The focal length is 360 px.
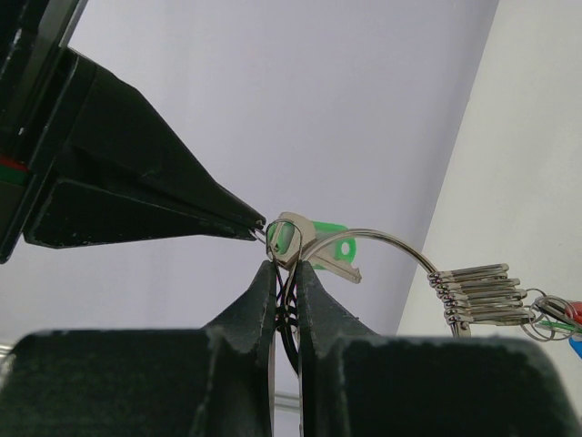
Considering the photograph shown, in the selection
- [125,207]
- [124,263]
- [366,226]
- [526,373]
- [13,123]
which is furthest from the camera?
[124,263]

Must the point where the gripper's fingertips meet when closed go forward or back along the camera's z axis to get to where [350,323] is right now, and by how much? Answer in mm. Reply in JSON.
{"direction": "back", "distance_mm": 68}

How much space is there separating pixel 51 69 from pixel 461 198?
1.969ft

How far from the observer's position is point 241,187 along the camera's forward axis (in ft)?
2.383

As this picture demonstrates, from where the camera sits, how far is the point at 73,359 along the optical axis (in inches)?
1.29

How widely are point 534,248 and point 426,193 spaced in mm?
328

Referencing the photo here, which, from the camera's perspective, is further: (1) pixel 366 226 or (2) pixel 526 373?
(1) pixel 366 226

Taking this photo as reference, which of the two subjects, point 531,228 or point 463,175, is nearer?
point 531,228

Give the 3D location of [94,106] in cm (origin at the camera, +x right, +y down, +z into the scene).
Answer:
(-5.1, -2.9, 9.1)

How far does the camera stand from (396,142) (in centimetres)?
68.0

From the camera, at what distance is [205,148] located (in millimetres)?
708

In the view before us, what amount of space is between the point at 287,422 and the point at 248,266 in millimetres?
370

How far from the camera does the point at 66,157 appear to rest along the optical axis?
96 mm

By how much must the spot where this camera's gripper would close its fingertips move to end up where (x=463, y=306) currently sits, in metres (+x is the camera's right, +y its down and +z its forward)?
(0.075, 0.019, 0.005)

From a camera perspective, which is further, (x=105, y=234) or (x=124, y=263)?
(x=124, y=263)

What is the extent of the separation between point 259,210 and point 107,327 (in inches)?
19.01

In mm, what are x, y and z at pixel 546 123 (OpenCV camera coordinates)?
(292, -113, 403)

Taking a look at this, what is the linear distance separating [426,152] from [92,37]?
0.666 m

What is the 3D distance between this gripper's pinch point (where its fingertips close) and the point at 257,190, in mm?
587

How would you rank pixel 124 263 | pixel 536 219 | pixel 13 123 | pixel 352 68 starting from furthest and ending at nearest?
pixel 124 263, pixel 352 68, pixel 536 219, pixel 13 123

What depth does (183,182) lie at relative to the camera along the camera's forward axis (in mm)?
116

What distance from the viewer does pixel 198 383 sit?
0.031 meters

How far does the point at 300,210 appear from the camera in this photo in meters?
0.734

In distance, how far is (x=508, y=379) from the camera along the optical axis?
31 millimetres

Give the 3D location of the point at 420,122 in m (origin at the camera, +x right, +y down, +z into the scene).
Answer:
(0.242, -0.187, 0.665)

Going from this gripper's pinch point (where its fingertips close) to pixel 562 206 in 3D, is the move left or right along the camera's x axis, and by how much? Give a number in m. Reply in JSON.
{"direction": "right", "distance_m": 0.275}

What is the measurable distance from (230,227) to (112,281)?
2.603 ft
